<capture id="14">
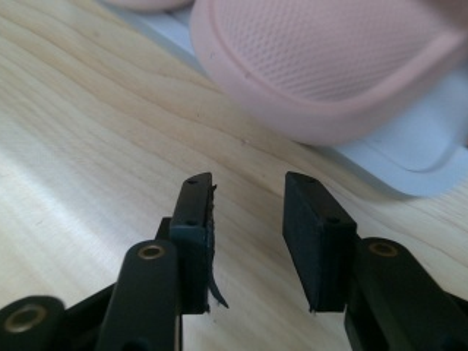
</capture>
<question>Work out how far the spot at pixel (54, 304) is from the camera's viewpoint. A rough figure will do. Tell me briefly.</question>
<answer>6 centimeters, roughly.</answer>
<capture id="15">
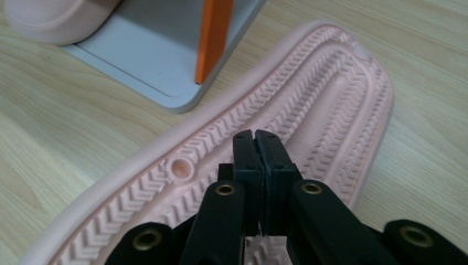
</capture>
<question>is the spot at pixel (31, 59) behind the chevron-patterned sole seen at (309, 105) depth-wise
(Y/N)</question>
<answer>Y.</answer>
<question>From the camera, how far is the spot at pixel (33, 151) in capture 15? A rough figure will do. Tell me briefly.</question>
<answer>Somewhere near 22 centimeters.</answer>
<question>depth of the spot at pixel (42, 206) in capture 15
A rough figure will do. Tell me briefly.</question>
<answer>Estimated at 21 centimeters.</answer>
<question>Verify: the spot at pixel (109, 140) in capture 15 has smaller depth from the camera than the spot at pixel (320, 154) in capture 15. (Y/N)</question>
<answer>N.</answer>
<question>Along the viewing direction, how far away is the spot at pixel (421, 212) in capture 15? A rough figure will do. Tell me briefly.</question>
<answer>About 17 centimeters from the camera.</answer>
